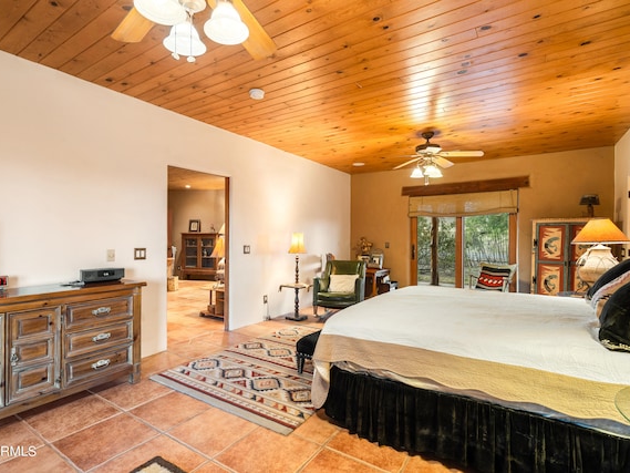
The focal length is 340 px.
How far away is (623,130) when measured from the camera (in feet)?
13.6

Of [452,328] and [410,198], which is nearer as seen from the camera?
[452,328]

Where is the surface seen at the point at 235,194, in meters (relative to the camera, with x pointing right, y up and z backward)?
(-1.06, 0.56, -4.48)

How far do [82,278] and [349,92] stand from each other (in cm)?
278

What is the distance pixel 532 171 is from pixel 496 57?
12.0ft

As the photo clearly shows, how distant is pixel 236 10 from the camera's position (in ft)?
4.55

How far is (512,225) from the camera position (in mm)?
5629

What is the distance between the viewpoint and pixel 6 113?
8.31 feet

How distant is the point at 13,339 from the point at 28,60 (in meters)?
2.11

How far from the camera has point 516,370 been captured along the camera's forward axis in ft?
5.63

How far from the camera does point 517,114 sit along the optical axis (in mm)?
3643

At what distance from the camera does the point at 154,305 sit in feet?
11.6

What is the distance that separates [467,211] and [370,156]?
6.48ft

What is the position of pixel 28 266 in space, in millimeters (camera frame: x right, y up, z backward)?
(-2250, -234, -2636)

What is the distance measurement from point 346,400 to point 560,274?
405 centimetres

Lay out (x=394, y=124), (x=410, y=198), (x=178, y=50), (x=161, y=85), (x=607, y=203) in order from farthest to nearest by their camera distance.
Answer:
(x=410, y=198) > (x=607, y=203) > (x=394, y=124) > (x=161, y=85) > (x=178, y=50)

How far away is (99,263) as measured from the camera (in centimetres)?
308

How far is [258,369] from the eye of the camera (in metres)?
3.18

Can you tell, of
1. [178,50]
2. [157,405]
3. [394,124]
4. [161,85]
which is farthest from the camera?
[394,124]

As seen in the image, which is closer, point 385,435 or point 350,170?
point 385,435

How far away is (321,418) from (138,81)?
10.3ft

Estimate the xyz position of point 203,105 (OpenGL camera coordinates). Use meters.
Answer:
(-1.15, 1.35, -3.48)

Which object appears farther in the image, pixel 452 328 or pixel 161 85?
pixel 161 85
